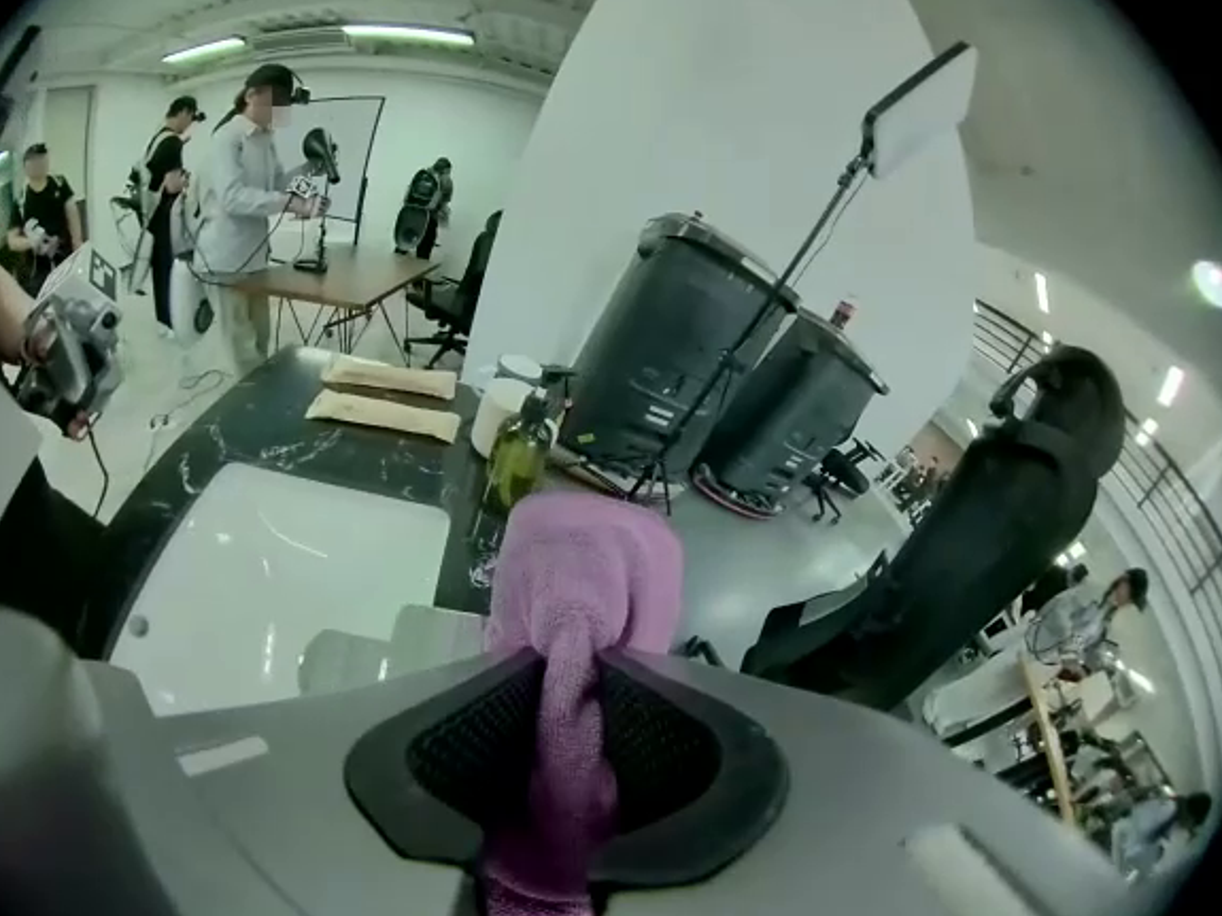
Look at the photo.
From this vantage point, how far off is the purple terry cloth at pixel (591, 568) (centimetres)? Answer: about 11.1 cm
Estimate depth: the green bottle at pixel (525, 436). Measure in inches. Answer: about 12.9 in
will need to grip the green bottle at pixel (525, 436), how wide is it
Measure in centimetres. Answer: about 5.8 cm
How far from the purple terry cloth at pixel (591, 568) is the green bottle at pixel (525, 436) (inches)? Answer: about 9.3 in
